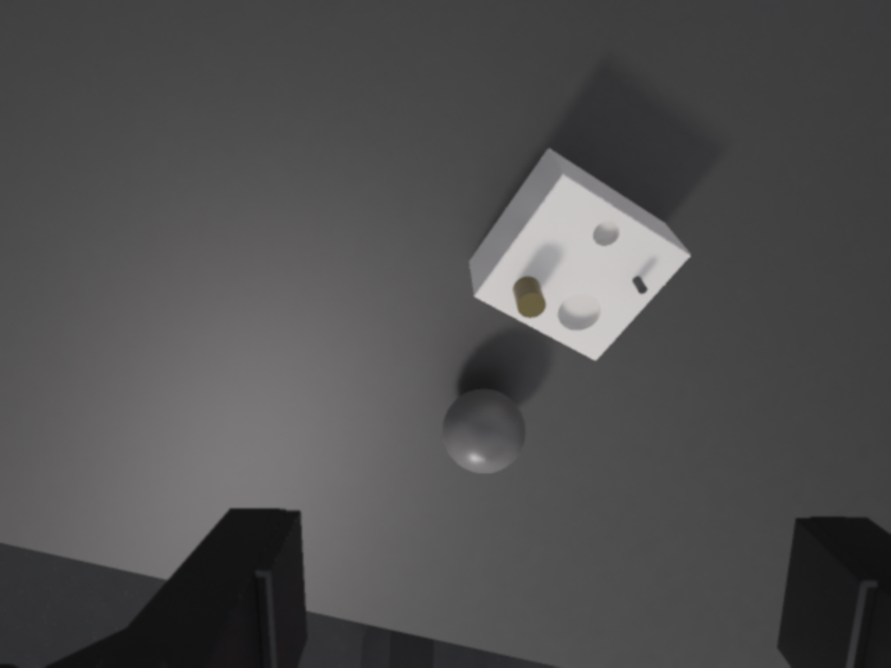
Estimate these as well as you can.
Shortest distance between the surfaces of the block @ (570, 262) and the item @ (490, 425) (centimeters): 4.8 cm
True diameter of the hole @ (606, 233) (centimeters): 1.1 cm
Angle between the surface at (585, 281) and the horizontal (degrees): 0 deg
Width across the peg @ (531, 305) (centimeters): 1.2 cm
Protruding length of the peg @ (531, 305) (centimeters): 1.4 cm
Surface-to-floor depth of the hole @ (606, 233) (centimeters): 0.5 cm
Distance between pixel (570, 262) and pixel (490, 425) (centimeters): 9.1 cm
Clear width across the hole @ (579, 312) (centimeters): 1.9 cm
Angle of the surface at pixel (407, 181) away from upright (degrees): 90 deg
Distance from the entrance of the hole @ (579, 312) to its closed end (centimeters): 0.5 cm
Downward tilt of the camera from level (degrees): 57 deg
